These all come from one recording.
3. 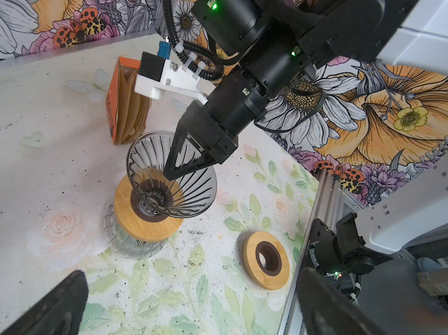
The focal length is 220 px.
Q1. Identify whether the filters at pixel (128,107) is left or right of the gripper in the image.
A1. left

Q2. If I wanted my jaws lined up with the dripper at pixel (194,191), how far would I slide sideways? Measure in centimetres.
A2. right 0.3

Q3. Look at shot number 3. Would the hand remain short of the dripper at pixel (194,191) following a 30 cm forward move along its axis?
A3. no

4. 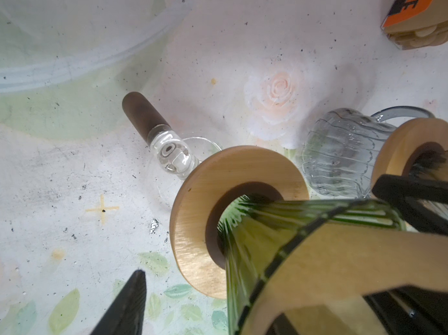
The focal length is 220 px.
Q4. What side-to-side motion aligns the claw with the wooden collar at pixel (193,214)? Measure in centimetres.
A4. right 0.1

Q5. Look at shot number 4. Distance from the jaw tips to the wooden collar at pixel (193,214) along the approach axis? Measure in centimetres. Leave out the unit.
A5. 4.1

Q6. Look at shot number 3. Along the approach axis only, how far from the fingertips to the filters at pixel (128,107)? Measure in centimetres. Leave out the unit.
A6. 36.6

